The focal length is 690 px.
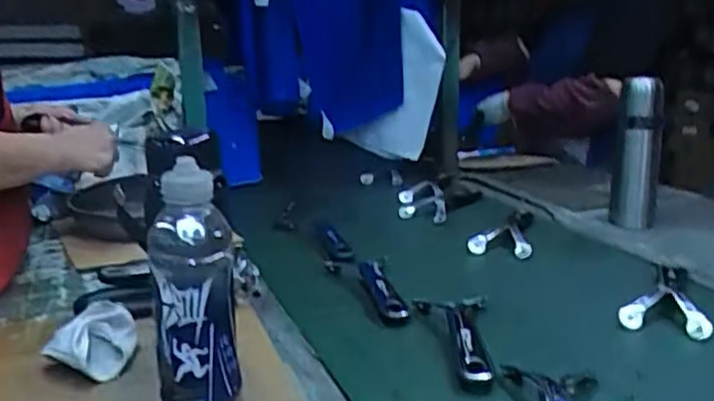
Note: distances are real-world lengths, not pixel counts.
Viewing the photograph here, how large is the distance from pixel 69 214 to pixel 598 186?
1.035 meters

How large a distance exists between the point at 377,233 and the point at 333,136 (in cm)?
35.0

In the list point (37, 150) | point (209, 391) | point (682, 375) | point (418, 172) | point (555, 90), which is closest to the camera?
point (209, 391)

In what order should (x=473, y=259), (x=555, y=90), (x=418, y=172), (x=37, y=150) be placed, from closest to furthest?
(x=37, y=150), (x=473, y=259), (x=418, y=172), (x=555, y=90)

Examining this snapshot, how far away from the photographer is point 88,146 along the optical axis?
0.980 meters

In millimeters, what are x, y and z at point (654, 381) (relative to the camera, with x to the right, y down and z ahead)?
(276, 168, 636)

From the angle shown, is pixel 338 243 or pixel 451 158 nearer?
pixel 338 243

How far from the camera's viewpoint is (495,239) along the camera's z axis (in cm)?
100.5

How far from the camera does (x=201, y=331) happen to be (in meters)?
0.557

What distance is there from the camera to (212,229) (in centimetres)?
55.1

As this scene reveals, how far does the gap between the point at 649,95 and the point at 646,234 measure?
0.218 m

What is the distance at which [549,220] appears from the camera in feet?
3.796

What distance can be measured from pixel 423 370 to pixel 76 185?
84.3 centimetres

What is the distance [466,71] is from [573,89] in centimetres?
39.0

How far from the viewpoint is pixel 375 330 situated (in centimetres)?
76.0

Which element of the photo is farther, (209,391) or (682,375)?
(682,375)

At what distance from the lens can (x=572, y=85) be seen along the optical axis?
5.152 feet

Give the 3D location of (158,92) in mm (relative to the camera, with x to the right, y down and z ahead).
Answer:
(-382, -208, 1322)

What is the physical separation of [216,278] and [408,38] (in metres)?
0.919

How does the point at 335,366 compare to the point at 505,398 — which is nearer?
the point at 505,398

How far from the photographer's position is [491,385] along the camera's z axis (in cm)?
61.7

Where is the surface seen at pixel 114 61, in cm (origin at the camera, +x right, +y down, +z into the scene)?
(-69.4, -39.8, 196.6)

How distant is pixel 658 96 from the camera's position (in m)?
1.093
